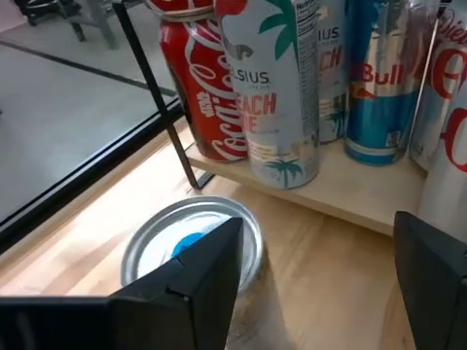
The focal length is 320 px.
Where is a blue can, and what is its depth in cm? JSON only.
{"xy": [389, 40], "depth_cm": 18.5}
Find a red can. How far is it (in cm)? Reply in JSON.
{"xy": [191, 42], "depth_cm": 20.2}
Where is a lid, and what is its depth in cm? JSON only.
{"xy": [187, 220], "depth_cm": 12.9}
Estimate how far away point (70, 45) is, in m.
3.268
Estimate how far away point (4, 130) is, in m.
2.173
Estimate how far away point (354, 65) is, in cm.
21.0
